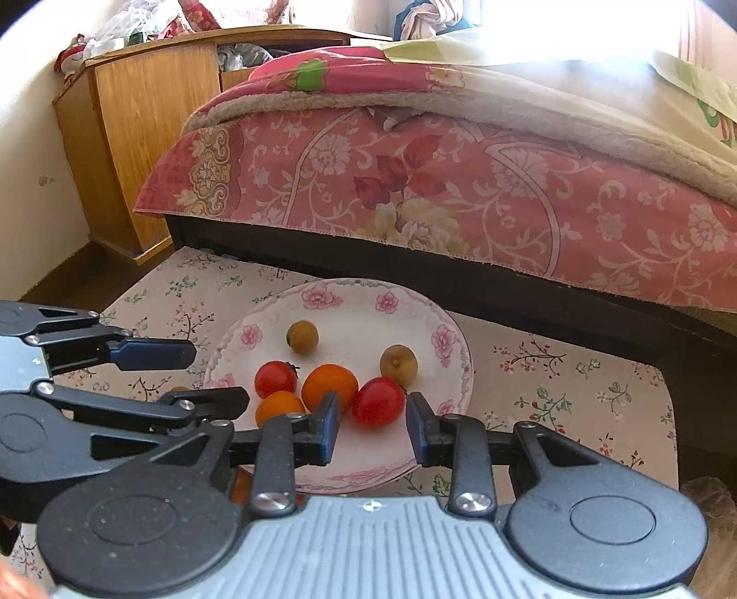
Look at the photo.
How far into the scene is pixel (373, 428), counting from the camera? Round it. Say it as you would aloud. Twenty-one centimetres
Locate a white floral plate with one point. (323, 295)
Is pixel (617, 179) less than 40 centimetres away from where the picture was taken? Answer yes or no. Yes
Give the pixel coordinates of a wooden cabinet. (138, 115)
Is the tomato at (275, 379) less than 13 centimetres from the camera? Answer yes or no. No
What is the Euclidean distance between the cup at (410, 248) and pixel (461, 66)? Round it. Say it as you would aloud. No cup visible
